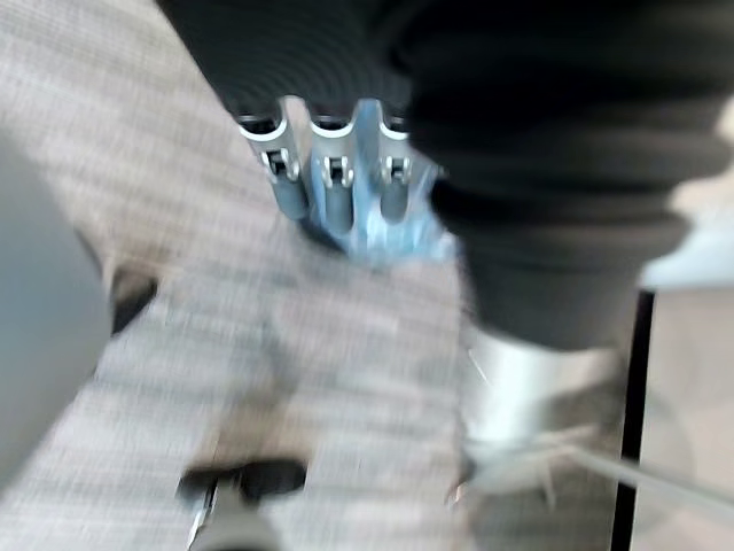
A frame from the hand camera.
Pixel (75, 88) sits 48.9cm from the camera.
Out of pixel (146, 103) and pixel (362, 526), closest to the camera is pixel (146, 103).
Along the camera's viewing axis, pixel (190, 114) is 55.1cm out.
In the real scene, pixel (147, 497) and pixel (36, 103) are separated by 57.0cm, point to point.
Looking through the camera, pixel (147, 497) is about 49.2cm away.
